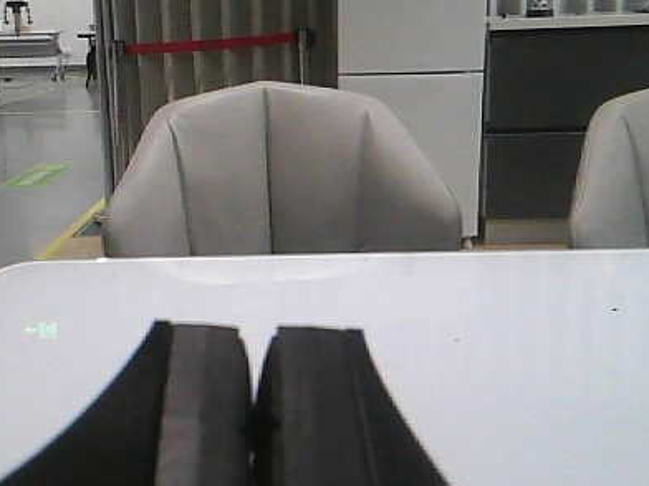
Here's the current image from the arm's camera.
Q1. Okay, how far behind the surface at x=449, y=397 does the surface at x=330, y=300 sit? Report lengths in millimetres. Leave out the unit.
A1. 200

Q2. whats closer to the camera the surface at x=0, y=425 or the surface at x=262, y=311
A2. surface at x=0, y=425

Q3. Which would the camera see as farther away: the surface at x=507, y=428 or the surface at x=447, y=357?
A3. surface at x=447, y=357

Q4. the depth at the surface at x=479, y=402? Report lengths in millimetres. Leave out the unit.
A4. 593

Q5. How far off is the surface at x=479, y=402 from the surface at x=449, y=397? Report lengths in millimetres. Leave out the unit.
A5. 21

